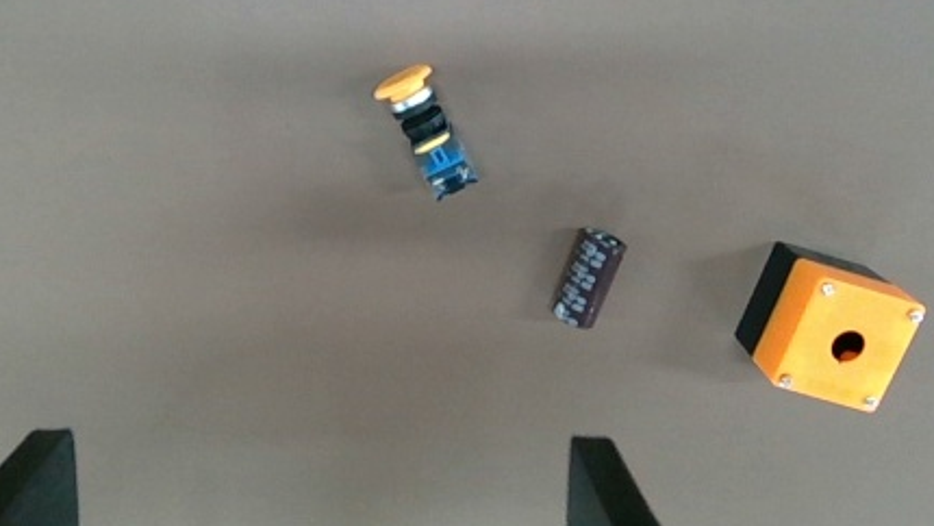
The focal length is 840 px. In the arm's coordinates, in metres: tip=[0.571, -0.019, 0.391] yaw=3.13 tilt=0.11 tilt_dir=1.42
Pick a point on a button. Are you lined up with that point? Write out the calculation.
Button: pixel (426, 131)
Where the gripper would land: (372, 105)
Error right in the image ≈ 0.034 m
Error up in the image ≈ -0.011 m
Image right, in the arm's axes = (cos(yaw), sin(yaw)) = (cos(3.13), sin(3.13)) = (-1.000, 0.012)
Image up, in the arm's axes = (-sin(yaw), cos(yaw)) = (-0.012, -1.000)
Move = error right * image right + error up * image up = 0.034 * (-1.000, 0.012) + (-0.011) * (-0.012, -1.000) = (-0.034, 0.011) m
New position = tip + move = (0.571, -0.019) + (-0.034, 0.011) = (0.537, -0.008) m
Distance to move = sqrt((-0.034)^2 + 0.011^2) = 0.036 m
Lined up (within 0.02 m)? 0.036 >= 0.02, so no
